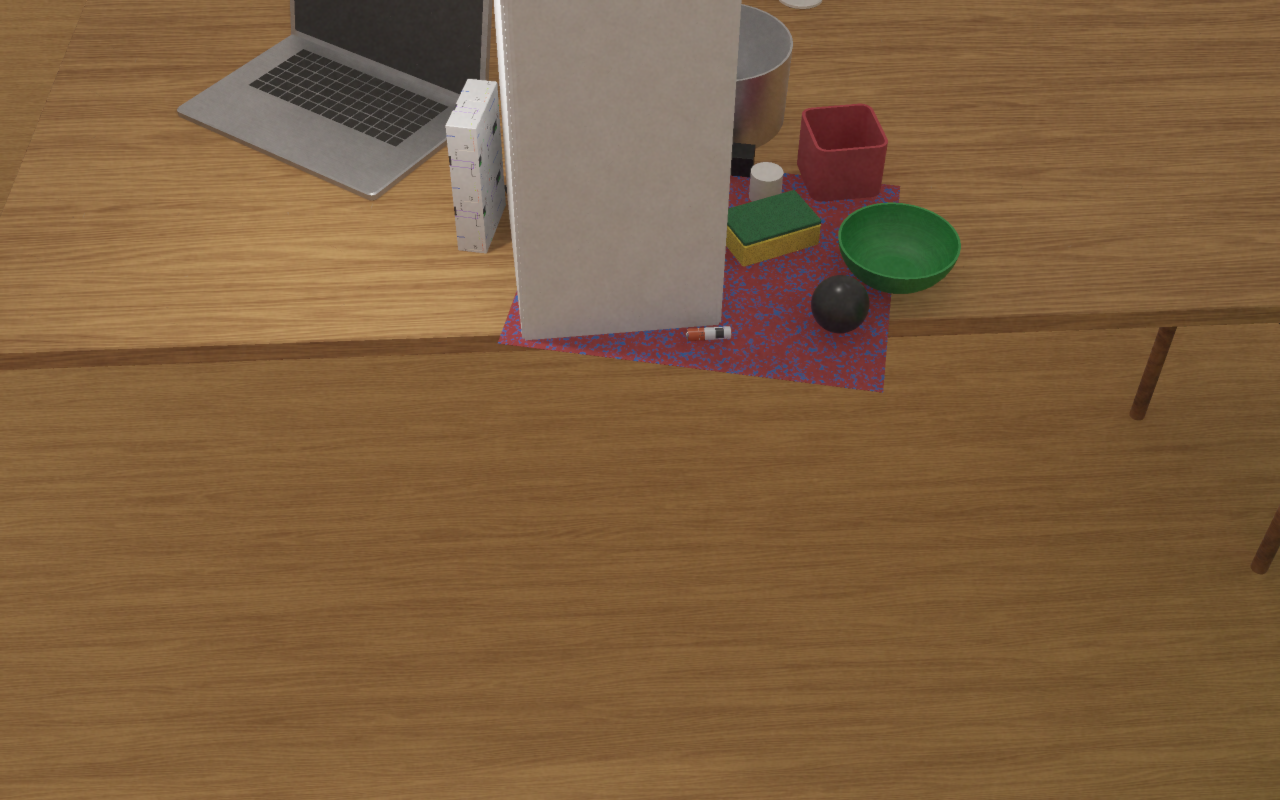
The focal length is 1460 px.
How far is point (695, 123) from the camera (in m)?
1.490
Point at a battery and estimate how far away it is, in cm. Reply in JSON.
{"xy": [708, 333], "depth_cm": 166.3}
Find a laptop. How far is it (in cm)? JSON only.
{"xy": [354, 88], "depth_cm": 201.4}
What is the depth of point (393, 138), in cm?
192.9
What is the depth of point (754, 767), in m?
2.184
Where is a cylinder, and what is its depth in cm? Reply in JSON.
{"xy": [765, 180], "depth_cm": 182.5}
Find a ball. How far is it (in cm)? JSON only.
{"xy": [840, 304], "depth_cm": 163.6}
